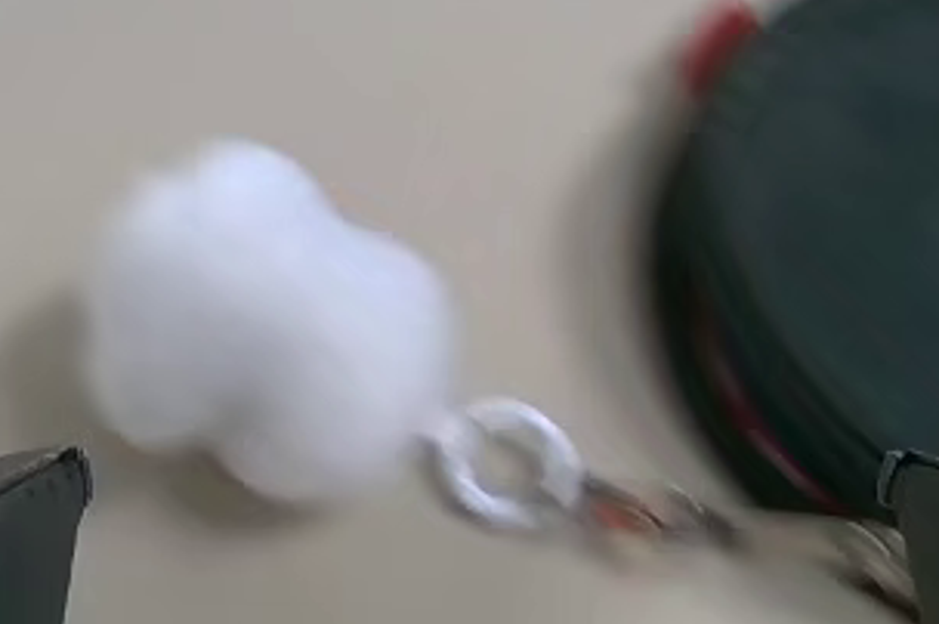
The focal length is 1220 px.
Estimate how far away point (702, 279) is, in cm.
22.6
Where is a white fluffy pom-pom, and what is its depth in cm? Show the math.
Location: (273, 335)
Edge pixels: (112, 227), (404, 446)
Apparent size = sqrt((404 - 112)^2 + (446 - 227)^2) = 365 px
True size ≈ 5.7 cm
Distance from the camera = focal length * true size / apparent size = 1220 * 5.7 / 365 = 19.1 cm
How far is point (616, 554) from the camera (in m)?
0.20
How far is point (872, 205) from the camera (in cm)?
23.9
